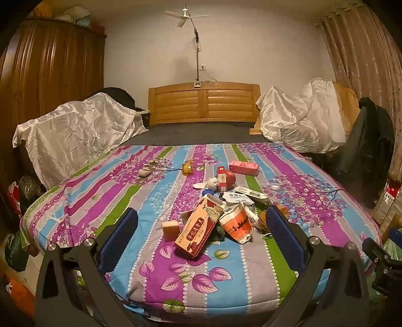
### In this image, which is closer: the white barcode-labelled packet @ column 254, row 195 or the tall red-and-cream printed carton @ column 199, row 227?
The tall red-and-cream printed carton.

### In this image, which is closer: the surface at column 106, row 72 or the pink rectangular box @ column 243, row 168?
The pink rectangular box @ column 243, row 168.

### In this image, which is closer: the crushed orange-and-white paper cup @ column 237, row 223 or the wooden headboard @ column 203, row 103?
The crushed orange-and-white paper cup.

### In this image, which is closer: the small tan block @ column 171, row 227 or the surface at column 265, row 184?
The small tan block @ column 171, row 227.

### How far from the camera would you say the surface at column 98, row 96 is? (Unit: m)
1.402 m from the camera.

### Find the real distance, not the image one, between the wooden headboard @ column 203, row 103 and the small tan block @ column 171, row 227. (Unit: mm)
About 1817 mm, straight-line.

